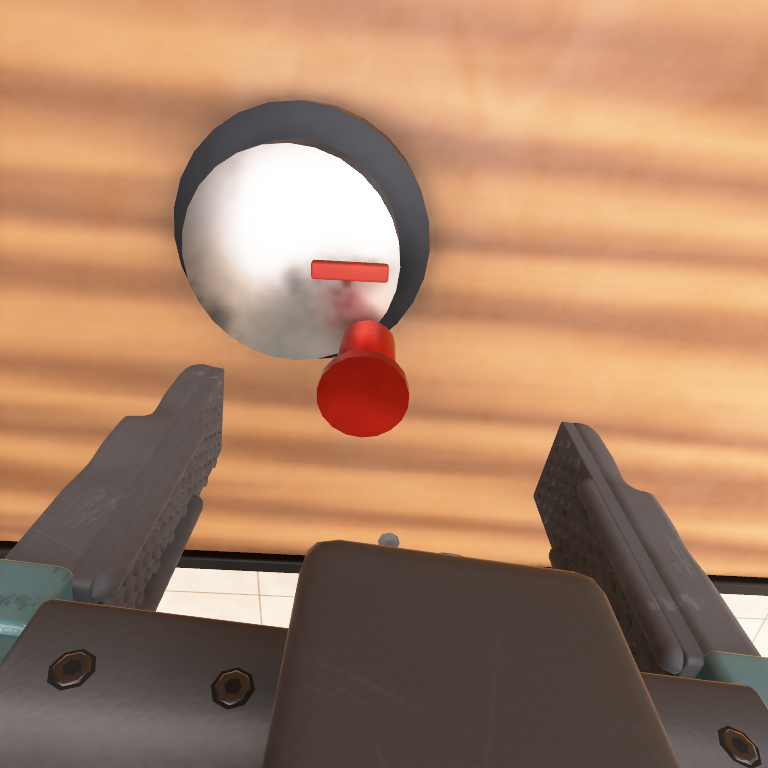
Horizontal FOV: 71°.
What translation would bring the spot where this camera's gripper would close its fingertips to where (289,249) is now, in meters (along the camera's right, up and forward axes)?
(-0.033, 0.060, 0.023)

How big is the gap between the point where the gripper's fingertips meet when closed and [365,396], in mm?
14

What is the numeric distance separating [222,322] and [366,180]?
73 mm

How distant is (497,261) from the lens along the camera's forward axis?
232mm

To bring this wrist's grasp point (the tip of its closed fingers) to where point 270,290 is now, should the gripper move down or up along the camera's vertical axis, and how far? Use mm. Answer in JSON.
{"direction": "up", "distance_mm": 47}

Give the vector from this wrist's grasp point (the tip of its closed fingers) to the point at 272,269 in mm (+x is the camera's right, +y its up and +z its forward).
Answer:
(-39, 54, 27)

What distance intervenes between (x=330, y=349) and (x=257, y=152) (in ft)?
0.234

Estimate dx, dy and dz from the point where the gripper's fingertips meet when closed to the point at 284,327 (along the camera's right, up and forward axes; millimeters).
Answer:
(-37, 35, 37)

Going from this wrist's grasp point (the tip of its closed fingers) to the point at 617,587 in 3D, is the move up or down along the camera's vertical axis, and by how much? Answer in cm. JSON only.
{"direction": "down", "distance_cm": 2.7}

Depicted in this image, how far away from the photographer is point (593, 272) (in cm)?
23.4

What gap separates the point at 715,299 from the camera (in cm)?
23.9

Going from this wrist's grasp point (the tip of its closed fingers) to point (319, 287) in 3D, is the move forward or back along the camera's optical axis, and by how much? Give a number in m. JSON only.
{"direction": "forward", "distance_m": 0.029}

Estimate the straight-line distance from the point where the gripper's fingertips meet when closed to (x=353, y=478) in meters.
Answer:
0.136

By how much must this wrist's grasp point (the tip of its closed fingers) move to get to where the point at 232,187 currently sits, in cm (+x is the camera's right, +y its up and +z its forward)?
(-5.0, 7.9, 1.8)

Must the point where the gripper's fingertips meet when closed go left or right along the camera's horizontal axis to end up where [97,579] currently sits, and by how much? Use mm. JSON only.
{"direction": "left", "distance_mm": 45}

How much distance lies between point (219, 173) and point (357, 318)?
66 mm

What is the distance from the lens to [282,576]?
154.9cm

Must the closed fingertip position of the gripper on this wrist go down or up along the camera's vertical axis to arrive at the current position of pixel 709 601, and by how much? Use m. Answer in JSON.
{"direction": "down", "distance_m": 0.025}

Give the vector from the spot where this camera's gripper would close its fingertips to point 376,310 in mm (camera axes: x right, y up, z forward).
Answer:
(-4, 42, 38)

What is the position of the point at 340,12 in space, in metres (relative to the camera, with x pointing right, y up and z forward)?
(-0.015, 0.132, 0.192)
